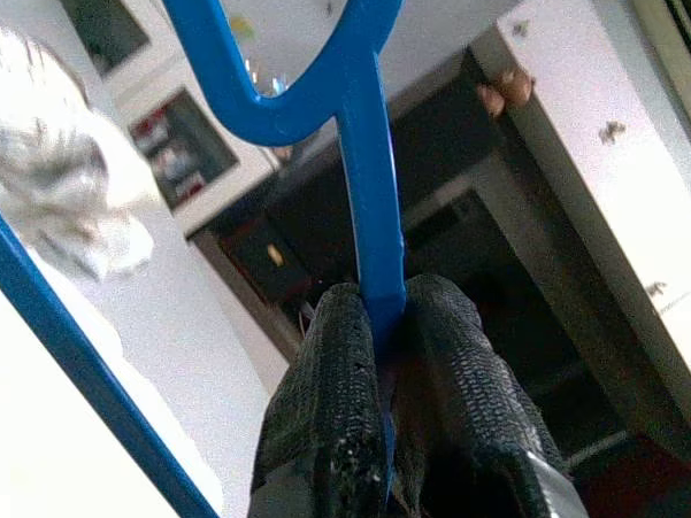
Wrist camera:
Question: The point at (x=344, y=293) is how far from the camera? Roughly is fine.
Answer: 9 centimeters, roughly.

Question: the depth at the point at (x=62, y=272)? Roughly is fine.
Answer: Depth: 41 centimeters.

Question: Which is nearer in depth, the point at (x=9, y=423) or the point at (x=327, y=375)?
Answer: Pretty sure it's the point at (x=327, y=375).

Question: From the camera, how far is the point at (x=219, y=6)? Roughly is fine.
Answer: Maybe 7 centimeters.

Question: Judging from the image, how far is the point at (x=46, y=250) from the point at (x=327, y=375)? Roughly is fine.
Answer: Looks like 43 centimeters.

Question: What depth does the camera see the point at (x=362, y=121) at? Roughly is fine.
Answer: Depth: 7 centimeters.

Question: Depth estimate for the point at (x=46, y=250), please. Roughly is fine.
Answer: About 41 centimeters.

Question: Find the real distance, not the image one, between the point at (x=9, y=423) and the point at (x=344, y=293). Roughly is fine.
Answer: That's roughly 15 centimeters.

